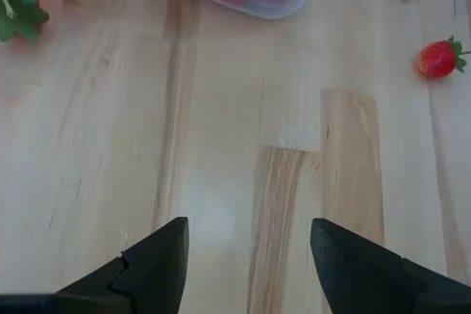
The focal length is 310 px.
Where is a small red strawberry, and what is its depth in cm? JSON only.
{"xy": [438, 61], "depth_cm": 22.5}
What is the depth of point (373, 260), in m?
0.072
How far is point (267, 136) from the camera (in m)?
0.199
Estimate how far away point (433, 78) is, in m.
0.236
